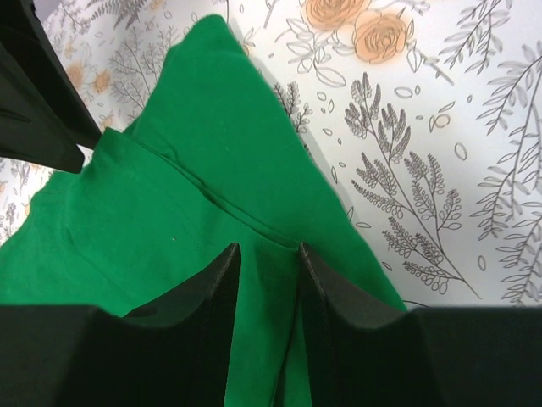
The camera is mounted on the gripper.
At what distance from the camera does the green cloth near <195, 144> appear? (Unit: cm)
Answer: 20
What is the distance between pixel <453, 391> and the green cloth near <195, 144>, measured point to point? (Unit: cm)
Answer: 19
More than 38 centimeters between the camera and pixel <8, 281>? (yes/no)
Answer: No
I'd like the distance from the camera to pixel <453, 391>. (Unit: cm)
Answer: 3
